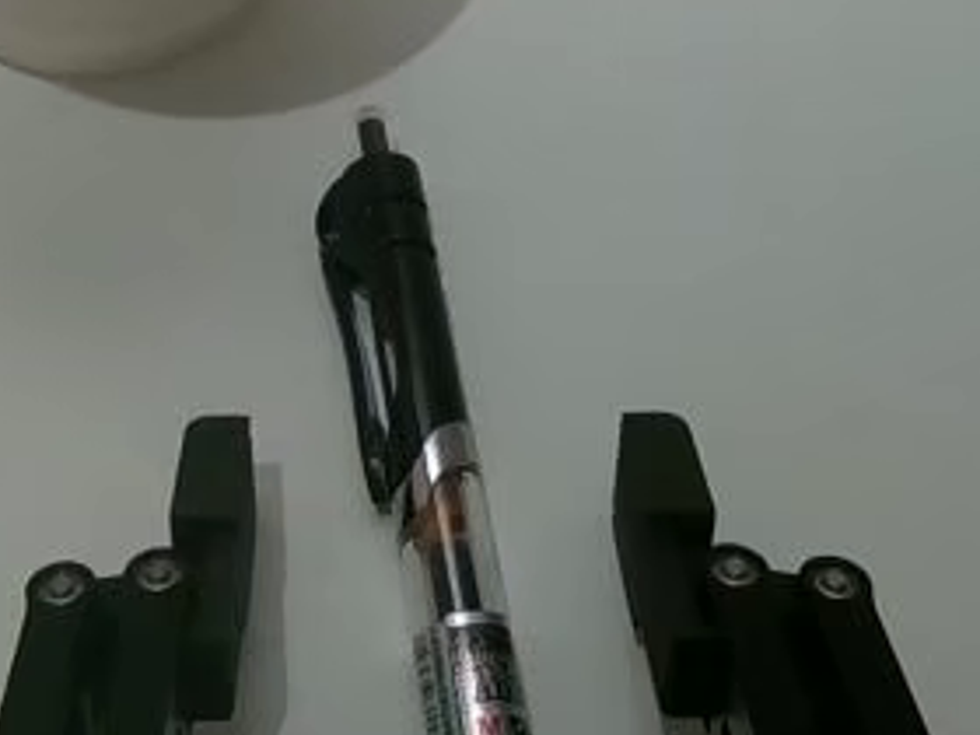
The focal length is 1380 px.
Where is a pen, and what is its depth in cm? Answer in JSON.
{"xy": [379, 250], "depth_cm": 19.4}
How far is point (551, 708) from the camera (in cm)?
16.8
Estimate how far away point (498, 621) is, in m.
0.16
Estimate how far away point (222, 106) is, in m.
0.22
